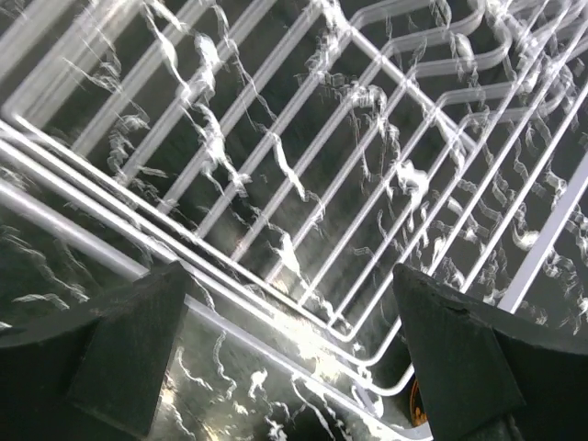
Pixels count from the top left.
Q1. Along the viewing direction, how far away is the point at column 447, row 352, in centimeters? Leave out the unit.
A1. 9.8

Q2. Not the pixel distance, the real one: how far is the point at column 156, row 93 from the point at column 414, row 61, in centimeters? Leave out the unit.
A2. 21.3

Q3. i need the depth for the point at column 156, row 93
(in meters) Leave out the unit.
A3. 0.253

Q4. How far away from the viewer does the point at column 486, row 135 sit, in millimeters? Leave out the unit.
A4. 326

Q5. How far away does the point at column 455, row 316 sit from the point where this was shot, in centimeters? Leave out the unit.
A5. 9.4

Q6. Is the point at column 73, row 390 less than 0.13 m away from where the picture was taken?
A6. Yes.

